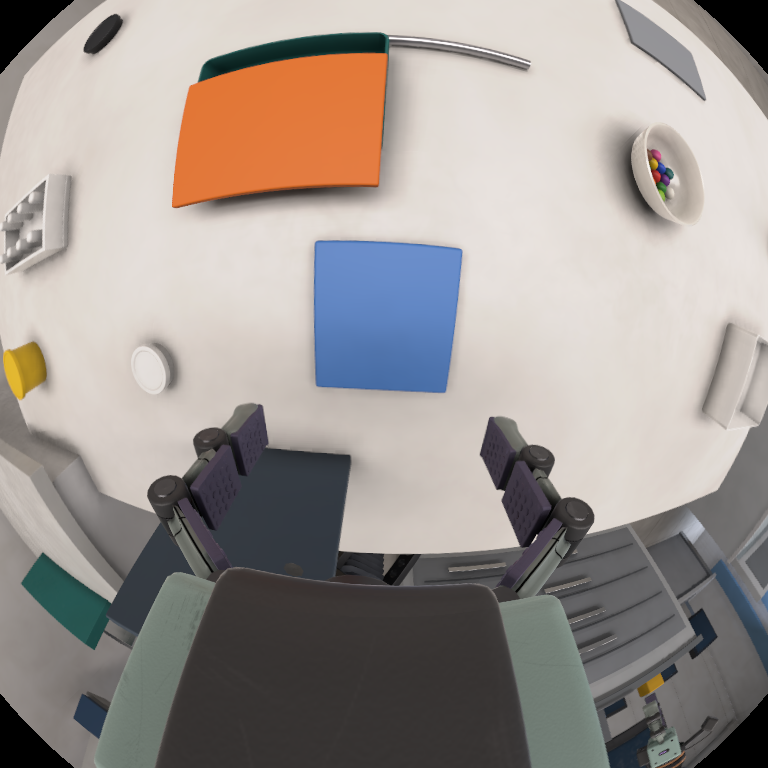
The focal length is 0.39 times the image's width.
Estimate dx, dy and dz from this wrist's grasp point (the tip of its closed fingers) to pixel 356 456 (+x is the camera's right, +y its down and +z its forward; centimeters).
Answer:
(-2.7, 6.1, 19.3)

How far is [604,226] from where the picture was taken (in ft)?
0.725

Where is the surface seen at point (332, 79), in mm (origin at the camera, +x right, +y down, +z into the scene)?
(-40, -235, 140)

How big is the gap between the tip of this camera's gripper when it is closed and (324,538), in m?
0.140

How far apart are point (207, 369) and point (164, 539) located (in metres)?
0.184

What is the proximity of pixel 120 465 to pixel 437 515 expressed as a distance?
533 millimetres

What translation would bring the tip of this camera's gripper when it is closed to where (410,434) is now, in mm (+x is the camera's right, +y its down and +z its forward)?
(33, 33, 181)

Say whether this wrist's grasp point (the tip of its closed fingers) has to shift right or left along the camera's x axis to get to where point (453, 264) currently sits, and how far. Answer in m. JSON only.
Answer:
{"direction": "right", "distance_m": 0.065}

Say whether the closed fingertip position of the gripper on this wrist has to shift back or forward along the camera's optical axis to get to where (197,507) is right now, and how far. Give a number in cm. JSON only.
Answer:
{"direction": "back", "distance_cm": 5.1}

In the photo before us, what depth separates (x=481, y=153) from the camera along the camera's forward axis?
20.3 cm

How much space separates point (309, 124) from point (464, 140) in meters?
0.137

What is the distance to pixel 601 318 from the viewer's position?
26.2cm

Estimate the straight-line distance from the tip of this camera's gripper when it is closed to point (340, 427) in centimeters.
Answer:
18.4

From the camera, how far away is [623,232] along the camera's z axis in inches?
8.68

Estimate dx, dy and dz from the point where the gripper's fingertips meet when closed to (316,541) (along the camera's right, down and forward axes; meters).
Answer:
(-0.051, 0.107, 0.077)

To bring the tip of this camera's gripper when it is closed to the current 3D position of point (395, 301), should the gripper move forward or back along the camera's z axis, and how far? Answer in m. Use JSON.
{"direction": "forward", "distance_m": 0.116}

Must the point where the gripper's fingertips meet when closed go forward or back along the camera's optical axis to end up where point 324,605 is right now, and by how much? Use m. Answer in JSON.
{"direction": "back", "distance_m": 0.115}

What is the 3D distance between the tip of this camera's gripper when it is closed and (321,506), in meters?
0.155

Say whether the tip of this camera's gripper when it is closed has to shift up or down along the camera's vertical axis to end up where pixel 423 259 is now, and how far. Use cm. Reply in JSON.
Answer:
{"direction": "up", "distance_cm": 12.9}

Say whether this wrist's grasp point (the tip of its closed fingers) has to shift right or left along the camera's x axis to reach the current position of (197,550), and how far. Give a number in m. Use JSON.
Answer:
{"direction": "left", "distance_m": 0.044}
